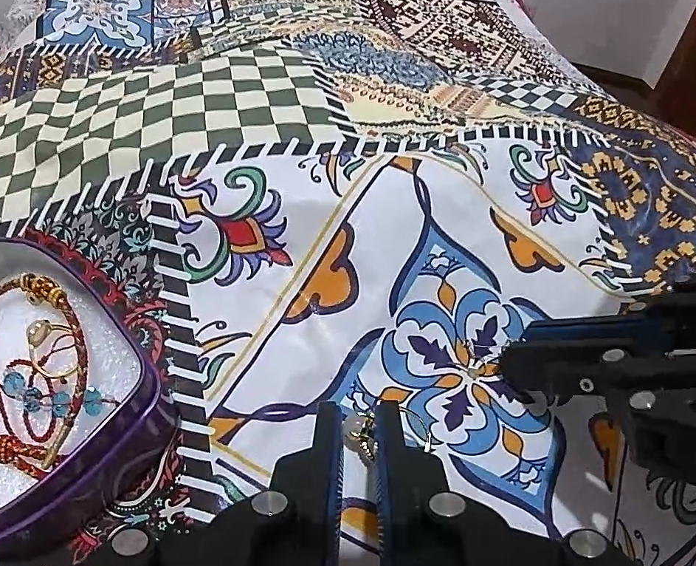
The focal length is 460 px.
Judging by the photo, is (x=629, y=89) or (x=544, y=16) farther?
(x=629, y=89)

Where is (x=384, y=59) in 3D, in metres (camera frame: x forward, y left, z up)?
(0.280, -0.024, 0.151)

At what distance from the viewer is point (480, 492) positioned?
0.127 m

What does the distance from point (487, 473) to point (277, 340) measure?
0.270ft

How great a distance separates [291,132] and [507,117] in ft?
0.390

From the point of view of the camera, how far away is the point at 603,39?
5.147ft

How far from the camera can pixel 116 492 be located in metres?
0.110

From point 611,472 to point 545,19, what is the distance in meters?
1.877

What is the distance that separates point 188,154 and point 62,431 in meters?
0.114

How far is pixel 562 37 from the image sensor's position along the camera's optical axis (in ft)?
5.089

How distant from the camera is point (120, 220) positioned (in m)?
0.161

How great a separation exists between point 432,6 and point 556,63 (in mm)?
182

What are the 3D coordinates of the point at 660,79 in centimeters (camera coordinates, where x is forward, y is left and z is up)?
(159.9, -144.9, 97.6)

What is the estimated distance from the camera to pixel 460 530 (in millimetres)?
69

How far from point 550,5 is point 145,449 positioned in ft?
6.309

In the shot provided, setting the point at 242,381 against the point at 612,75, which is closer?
the point at 242,381

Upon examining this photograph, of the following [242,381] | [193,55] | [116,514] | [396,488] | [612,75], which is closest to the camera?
[396,488]

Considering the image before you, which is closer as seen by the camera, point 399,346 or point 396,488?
point 396,488

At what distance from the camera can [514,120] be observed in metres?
0.218

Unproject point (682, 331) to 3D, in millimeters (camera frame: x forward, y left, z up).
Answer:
(127, -117, -16)

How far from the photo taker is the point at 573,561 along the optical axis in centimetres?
5.8

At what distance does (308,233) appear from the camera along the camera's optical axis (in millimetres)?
164

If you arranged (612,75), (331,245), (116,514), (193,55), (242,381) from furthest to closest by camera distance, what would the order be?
1. (612,75)
2. (193,55)
3. (331,245)
4. (242,381)
5. (116,514)
